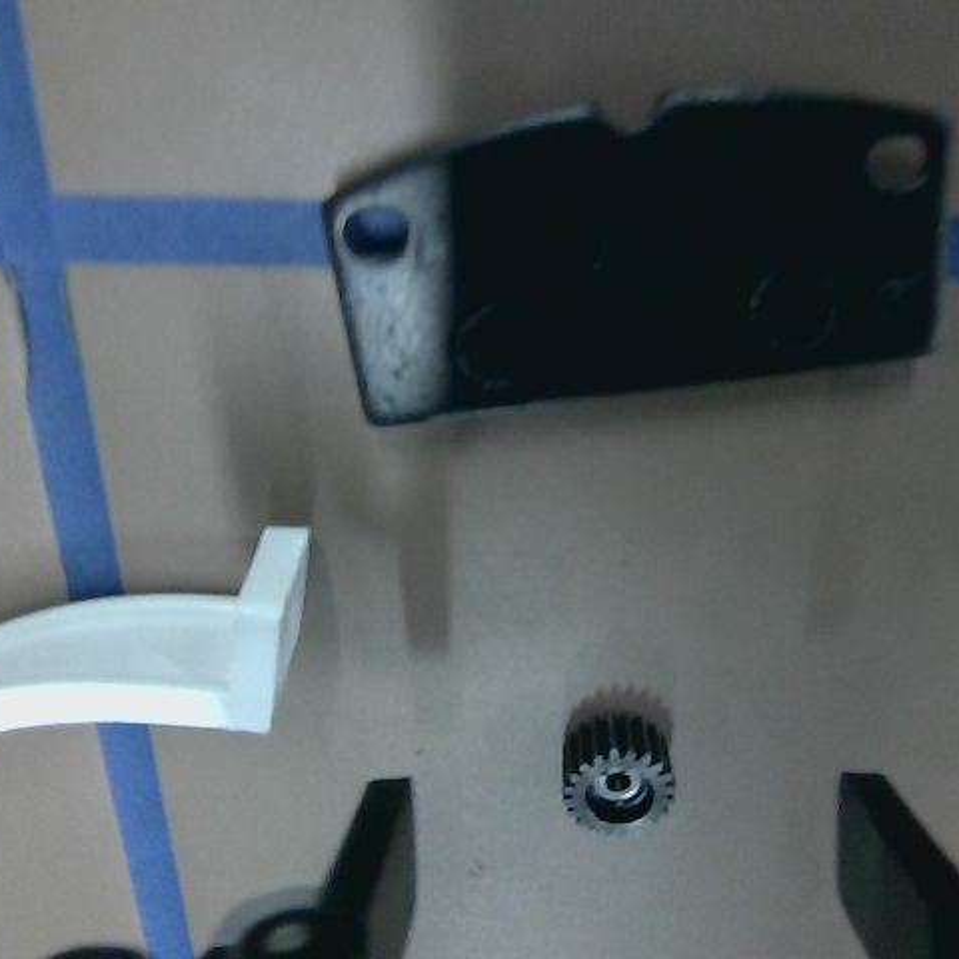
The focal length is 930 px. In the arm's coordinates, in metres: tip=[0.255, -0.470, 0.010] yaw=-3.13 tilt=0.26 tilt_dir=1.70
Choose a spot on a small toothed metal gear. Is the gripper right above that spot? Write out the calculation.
Small toothed metal gear: pixel (620, 760)
Going straight down, the gripper lands at: (614, 759)
Gap right in the picture ≈ 0.001 m
Gap up in the picture ≈ 0.000 m
Picture right, in the arm's axes = (cos(yaw), sin(yaw)) = (cos(-3.13), sin(-3.13)) = (-1.000, -0.012)
Picture up, in the arm's axes = (-sin(yaw), cos(yaw)) = (0.012, -1.000)
Move = gap right · picture right + gap up · picture up = 0.001 · (-1.000, -0.012) + 0.000 · (0.012, -1.000) = (-0.001, 0.000) m
Goal = tip + move = (0.255, -0.470) + (-0.001, 0.000) = (0.254, -0.470) m
Distance to move = √((-0.001)² + 0.000²) = 0.001 m
Lined up (within 0.02 m)? 0.001 < 0.02, so yes
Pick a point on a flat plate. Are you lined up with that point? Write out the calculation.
Flat plate: pixel (636, 248)
Going straight down, the gripper lands at: (614, 759)
Gap right in the picture ≈ 0.002 m
Gap up in the picture ≈ 0.094 m
Picture right, in the arm's axes = (cos(yaw), sin(yaw)) = (cos(-3.13), sin(-3.13)) = (-1.000, -0.012)
Picture up, in the arm's axes = (-sin(yaw), cos(yaw)) = (0.012, -1.000)
Move = gap right · picture right + gap up · picture up = 0.002 · (-1.000, -0.012) + 0.094 · (0.012, -1.000) = (-0.001, -0.094) m
Goal = tip + move = (0.255, -0.470) + (-0.001, -0.094) = (0.254, -0.564) m
Distance to move = √((-0.001)² + (-0.094)²) = 0.094 m
Lined up (within 0.02 m)? 0.094 ≥ 0.02, so no
